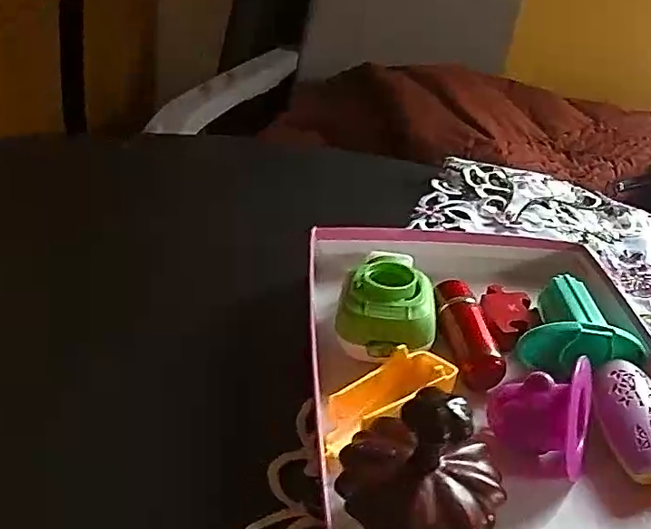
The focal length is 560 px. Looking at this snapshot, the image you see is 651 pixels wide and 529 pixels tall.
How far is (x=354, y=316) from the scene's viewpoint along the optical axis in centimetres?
26.3

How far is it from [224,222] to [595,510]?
0.307 metres

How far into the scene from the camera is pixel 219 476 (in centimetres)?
22.0

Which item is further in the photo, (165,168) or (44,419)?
(165,168)

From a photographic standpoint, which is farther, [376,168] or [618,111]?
[618,111]

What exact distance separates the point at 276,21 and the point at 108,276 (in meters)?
0.857

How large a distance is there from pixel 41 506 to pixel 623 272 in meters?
0.416

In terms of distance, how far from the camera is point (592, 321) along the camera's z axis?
0.264 m

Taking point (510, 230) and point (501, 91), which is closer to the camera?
point (510, 230)

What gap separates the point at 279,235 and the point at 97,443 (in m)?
0.197

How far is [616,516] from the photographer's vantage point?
199mm

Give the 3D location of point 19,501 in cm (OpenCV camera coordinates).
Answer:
(-14.0, 9.0, 20.4)

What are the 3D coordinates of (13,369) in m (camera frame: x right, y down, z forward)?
(-0.176, 0.043, 0.274)

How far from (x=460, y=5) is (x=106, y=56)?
749mm

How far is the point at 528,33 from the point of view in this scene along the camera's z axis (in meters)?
0.879

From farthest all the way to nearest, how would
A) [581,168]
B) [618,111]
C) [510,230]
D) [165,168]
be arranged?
[618,111], [581,168], [165,168], [510,230]

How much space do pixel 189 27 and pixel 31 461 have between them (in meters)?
1.318

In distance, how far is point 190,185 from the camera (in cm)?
45.9

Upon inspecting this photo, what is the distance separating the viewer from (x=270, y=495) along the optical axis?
0.213 m

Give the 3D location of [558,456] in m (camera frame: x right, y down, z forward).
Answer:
(0.106, 0.085, 0.226)

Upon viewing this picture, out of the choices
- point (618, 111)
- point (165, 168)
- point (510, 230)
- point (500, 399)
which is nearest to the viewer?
point (500, 399)

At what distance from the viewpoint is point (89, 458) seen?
0.226m

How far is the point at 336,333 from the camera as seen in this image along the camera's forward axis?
292mm
